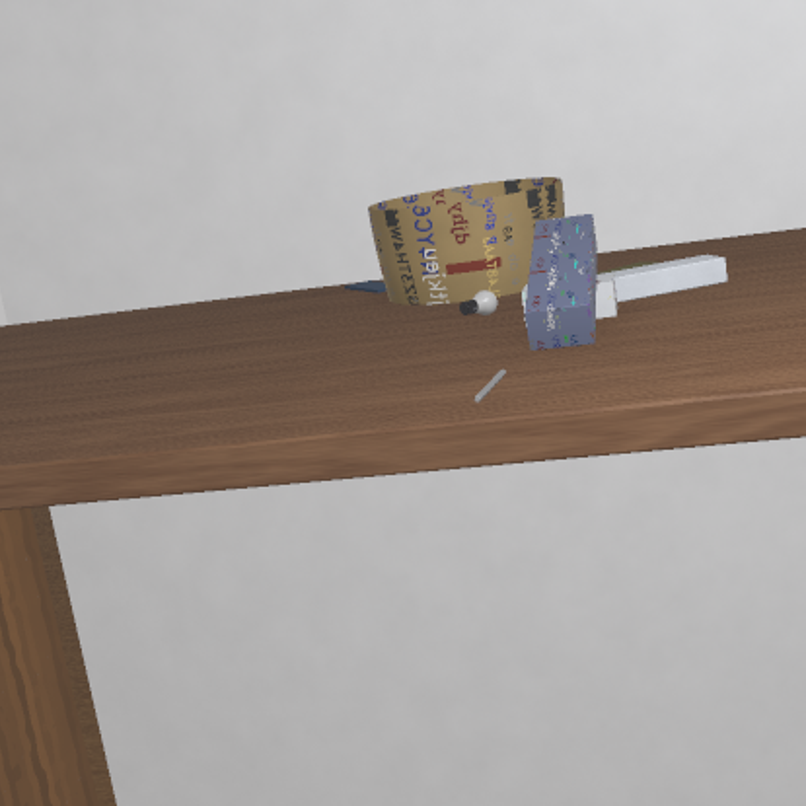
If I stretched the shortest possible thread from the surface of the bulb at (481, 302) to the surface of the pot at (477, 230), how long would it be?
78mm
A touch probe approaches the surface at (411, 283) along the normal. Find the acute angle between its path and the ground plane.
7°
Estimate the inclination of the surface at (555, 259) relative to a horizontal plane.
15°
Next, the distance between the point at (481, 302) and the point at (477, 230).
109mm
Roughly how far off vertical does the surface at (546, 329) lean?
15°
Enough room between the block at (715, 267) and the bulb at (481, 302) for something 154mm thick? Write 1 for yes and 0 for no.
0
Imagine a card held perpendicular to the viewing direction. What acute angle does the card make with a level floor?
78°
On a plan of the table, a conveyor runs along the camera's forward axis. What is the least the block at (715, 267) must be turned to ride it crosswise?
13°
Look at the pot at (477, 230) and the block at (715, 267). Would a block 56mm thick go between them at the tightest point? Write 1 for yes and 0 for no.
1
